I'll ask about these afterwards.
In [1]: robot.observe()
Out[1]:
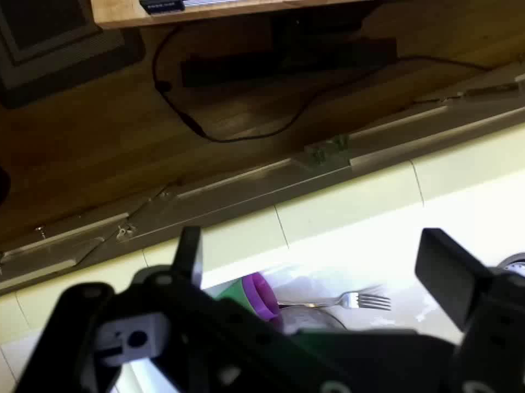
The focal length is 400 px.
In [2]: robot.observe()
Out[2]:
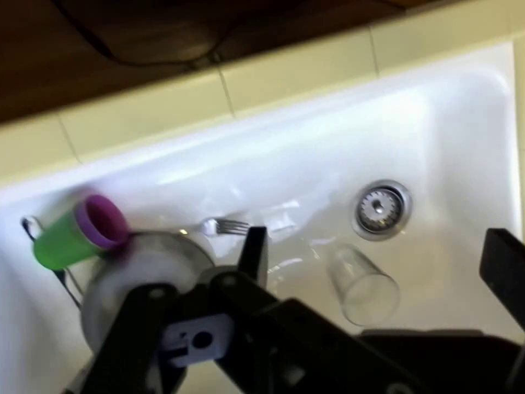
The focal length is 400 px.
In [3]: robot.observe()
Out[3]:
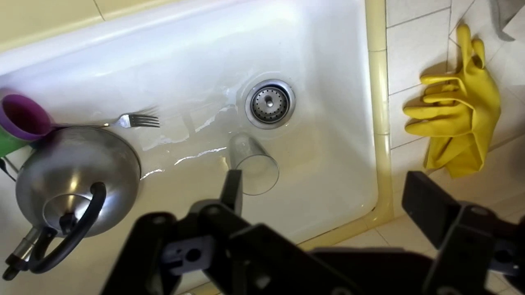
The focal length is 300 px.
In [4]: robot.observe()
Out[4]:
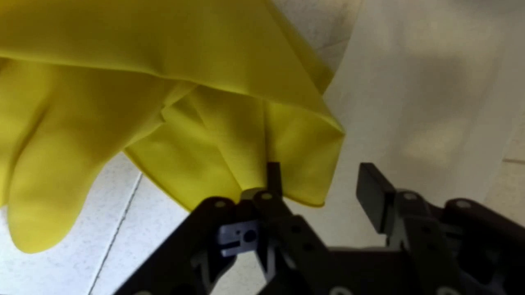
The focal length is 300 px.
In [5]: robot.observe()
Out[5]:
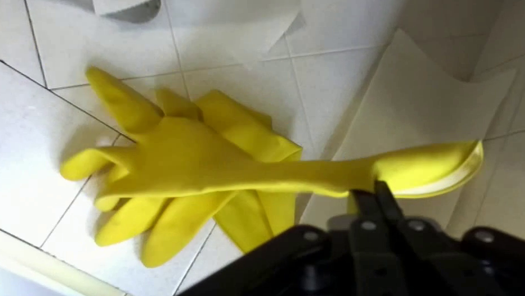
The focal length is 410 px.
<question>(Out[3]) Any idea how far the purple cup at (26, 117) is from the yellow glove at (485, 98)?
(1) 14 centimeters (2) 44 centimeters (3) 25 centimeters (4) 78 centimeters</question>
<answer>4</answer>
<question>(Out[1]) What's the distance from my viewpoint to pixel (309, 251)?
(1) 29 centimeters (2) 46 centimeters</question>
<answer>2</answer>
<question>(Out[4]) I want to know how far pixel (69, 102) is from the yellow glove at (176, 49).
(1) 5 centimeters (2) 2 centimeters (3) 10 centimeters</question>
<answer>1</answer>
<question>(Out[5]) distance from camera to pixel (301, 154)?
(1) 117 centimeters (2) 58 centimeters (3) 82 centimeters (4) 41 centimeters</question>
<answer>4</answer>
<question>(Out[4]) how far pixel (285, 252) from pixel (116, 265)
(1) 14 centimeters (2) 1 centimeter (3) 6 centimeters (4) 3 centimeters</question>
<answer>1</answer>
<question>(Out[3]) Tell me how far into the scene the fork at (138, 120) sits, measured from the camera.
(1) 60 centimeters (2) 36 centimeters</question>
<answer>1</answer>
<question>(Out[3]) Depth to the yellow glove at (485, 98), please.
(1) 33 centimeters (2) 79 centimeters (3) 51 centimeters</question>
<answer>3</answer>
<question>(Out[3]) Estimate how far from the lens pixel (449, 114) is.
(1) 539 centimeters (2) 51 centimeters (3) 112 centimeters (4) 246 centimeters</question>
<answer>2</answer>
